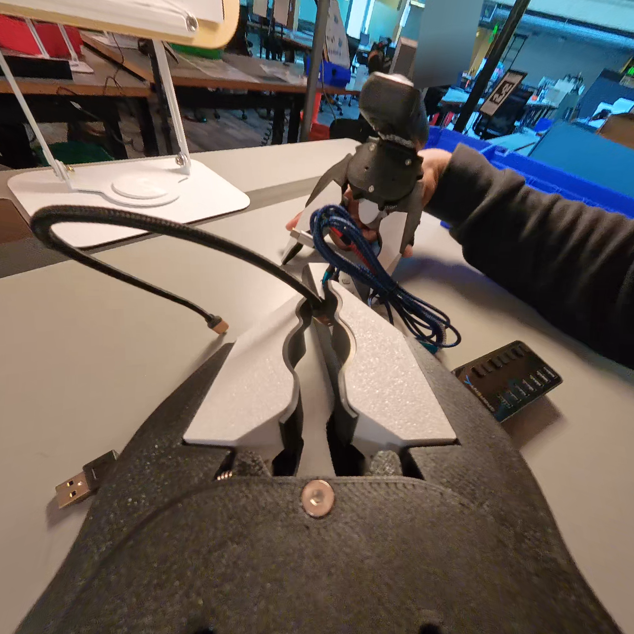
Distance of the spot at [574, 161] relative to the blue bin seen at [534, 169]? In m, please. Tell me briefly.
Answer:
Close to 0.285 metres.
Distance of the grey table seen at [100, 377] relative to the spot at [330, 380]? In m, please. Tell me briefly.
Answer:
Close to 0.164 metres.
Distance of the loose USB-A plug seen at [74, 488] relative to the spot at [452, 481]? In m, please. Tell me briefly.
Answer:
Close to 0.184 metres.
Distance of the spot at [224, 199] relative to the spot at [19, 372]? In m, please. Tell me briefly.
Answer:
Close to 0.281 metres.
